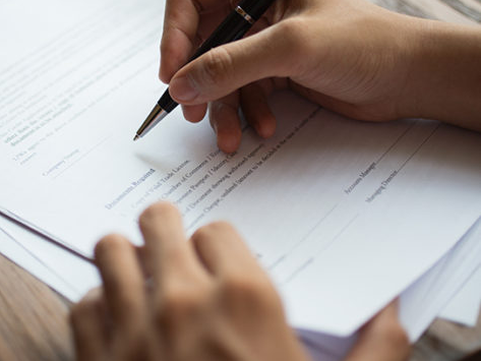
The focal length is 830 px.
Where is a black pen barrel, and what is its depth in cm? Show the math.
Pixel: (214, 41)
Opposite edges: (160, 106), (241, 15)
Size in pixels = √((241 - 160)² + (106 - 15)²) = 122 px
Actual size ≈ 5.5 cm
Depth = focal length × actual size / size in pixels = 830 × 5.5 / 122 = 37.4 cm
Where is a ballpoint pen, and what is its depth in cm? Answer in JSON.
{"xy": [254, 1], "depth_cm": 37.4}
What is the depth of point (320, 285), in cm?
32.1
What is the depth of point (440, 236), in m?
0.335
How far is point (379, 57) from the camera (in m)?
0.368
